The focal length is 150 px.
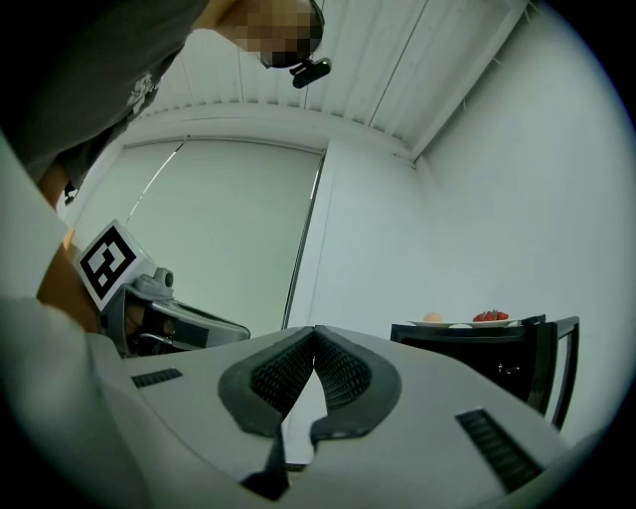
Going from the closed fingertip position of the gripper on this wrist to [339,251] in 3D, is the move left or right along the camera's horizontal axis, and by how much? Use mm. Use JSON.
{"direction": "right", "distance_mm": 128}

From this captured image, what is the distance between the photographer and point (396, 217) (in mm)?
1043

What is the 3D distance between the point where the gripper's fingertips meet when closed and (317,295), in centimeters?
69.0

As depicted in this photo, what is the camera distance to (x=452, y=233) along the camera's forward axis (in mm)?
902

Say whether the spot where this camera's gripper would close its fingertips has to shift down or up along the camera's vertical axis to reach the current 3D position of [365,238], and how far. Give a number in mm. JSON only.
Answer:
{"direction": "up", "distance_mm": 164}

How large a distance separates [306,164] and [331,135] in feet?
1.304

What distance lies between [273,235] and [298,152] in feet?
3.176

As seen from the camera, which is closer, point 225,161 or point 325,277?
point 325,277

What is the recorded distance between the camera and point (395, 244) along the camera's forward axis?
0.962m

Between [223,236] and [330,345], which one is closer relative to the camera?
[330,345]

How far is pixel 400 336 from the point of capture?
0.362 meters

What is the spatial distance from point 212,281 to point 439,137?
7.719ft

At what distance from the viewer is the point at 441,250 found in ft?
3.266

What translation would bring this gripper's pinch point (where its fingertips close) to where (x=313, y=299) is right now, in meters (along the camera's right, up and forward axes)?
(-0.020, -0.179, 0.662)

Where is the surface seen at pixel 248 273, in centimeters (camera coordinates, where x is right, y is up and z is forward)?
(-47.7, -12.7, 97.3)

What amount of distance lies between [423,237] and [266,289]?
122.7 centimetres

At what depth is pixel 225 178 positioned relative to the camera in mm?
1158

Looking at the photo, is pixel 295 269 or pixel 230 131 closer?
pixel 295 269

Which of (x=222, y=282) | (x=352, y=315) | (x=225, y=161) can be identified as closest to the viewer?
(x=352, y=315)

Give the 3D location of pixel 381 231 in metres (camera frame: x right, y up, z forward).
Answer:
(0.425, 0.165, 0.977)

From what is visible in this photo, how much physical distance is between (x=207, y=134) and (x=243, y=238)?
154.3 centimetres

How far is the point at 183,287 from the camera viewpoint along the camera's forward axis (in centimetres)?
85.7

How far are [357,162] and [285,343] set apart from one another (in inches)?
57.14

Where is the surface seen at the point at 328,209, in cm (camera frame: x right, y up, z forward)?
(6.4, 30.2, 96.1)

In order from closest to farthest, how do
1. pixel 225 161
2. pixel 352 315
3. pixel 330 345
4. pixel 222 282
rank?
pixel 330 345 < pixel 352 315 < pixel 222 282 < pixel 225 161

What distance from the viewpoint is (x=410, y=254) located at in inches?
37.78

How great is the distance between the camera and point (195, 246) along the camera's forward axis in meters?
0.955
